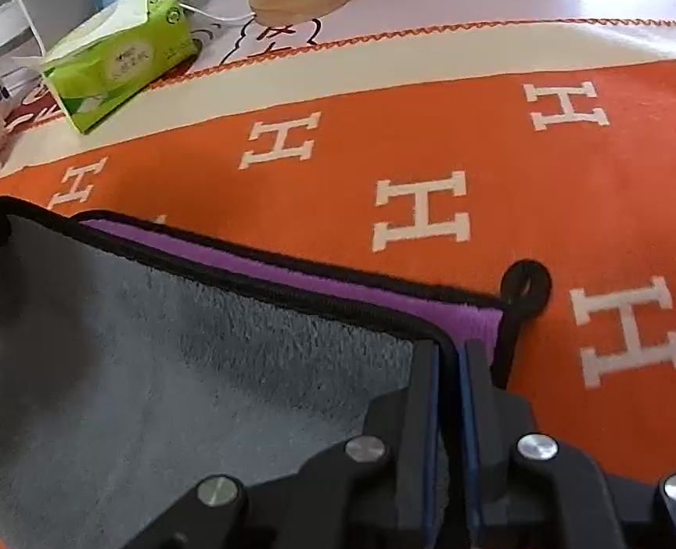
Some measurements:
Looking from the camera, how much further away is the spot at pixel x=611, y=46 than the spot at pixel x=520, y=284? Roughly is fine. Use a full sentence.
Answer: The front-to-back separation from the spot at pixel x=520, y=284 back to the spot at pixel x=611, y=46 is 3 in.
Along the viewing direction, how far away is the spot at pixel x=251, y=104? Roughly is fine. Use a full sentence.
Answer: The depth at the spot at pixel x=251, y=104 is 13 in.
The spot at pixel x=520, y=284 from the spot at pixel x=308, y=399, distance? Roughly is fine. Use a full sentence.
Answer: The Euclidean distance from the spot at pixel x=520, y=284 to the spot at pixel x=308, y=399 measures 4 in.
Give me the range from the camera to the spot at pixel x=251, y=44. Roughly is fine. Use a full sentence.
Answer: In camera coordinates, the spot at pixel x=251, y=44 has a depth of 15 in.
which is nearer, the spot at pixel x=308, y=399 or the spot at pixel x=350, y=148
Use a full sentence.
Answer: Of the spot at pixel x=308, y=399 and the spot at pixel x=350, y=148, the lower depth value goes to the spot at pixel x=308, y=399.
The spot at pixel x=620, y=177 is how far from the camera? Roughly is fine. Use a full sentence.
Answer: The distance from the camera to the spot at pixel x=620, y=177 is 8 in.
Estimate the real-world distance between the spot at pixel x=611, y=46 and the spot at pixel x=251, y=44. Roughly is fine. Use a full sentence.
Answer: The Euclidean distance from the spot at pixel x=611, y=46 to the spot at pixel x=251, y=44 measures 12 in.
